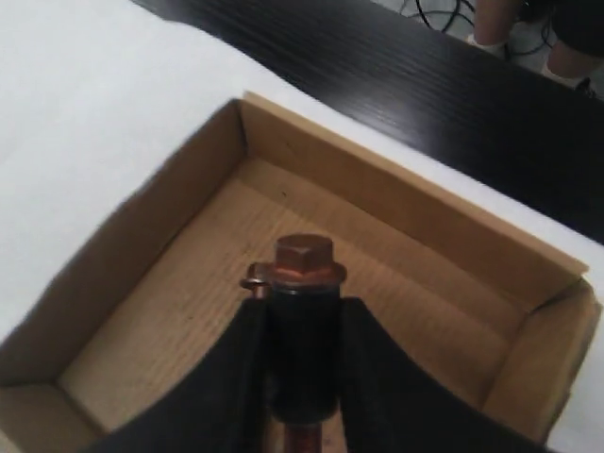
Estimate the camera's range to point <269, 97>. Measure in metres. about 0.251 m
Estimate the camera's range to point <283, 180>. Measure in metres. about 0.229 m
Estimate the camera's range to point <150, 53>. Measure in metres. about 0.272 m
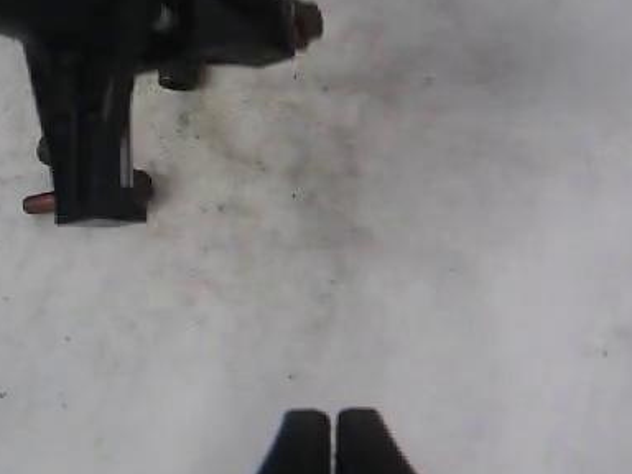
Estimate the camera's range to point <404, 329>. Measure in metres. about 0.333 m
Estimate the camera's range to point <440, 247>. Measure in metres. about 0.332 m
Estimate the camera's range to point <46, 390>. Measure in metres. about 0.400 m
